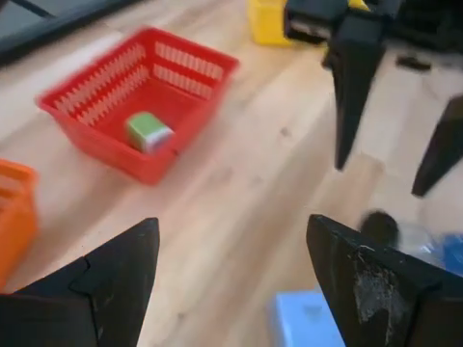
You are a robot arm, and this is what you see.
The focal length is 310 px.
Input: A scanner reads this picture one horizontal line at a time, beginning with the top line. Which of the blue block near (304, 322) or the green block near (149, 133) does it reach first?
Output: the green block
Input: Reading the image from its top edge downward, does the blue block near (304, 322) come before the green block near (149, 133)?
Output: no
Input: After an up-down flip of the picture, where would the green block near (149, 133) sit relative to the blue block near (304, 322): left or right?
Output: left
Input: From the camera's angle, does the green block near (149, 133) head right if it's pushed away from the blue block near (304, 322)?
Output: no
